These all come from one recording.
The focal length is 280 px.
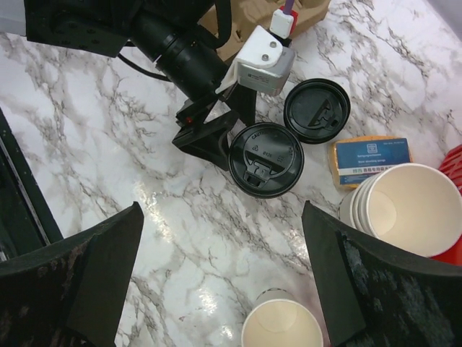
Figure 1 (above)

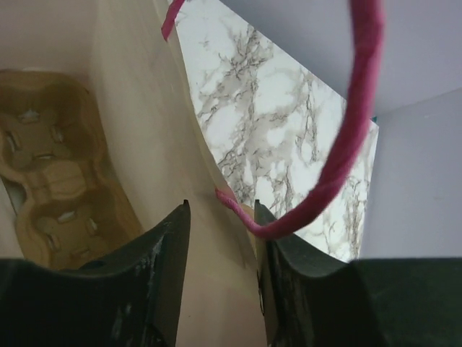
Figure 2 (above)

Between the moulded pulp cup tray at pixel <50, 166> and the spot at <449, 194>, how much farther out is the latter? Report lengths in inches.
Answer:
7.9
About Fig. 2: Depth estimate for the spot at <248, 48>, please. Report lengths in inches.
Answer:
18.7
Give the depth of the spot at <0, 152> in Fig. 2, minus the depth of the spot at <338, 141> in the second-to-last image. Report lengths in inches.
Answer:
-5.7
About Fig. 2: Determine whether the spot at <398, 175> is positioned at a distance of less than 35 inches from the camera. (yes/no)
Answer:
Yes
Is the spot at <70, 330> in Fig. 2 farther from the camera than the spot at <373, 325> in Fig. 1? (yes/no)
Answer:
No
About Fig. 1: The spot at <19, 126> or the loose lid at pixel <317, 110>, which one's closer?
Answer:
loose lid at pixel <317, 110>
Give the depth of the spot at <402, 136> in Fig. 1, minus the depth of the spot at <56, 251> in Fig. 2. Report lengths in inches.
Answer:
5.6
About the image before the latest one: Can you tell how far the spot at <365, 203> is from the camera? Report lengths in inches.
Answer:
10.7
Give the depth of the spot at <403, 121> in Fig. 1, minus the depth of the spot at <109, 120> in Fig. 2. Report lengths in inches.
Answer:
6.2
